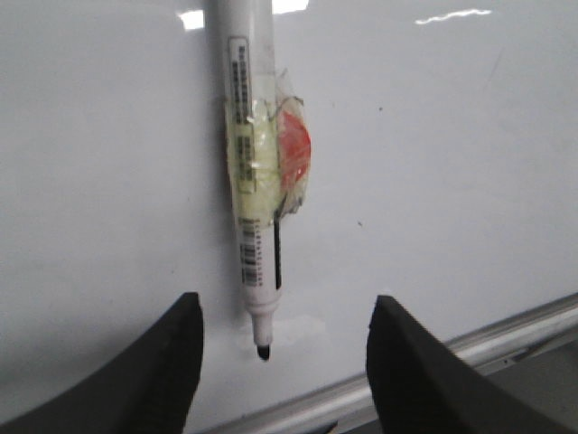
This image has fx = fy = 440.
| planar end effector move to the marker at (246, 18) (centimetres) | 1.1 left / 7.5 up |
| the marker along-axis offset from the fingertips (centimetres) | 3.6 |
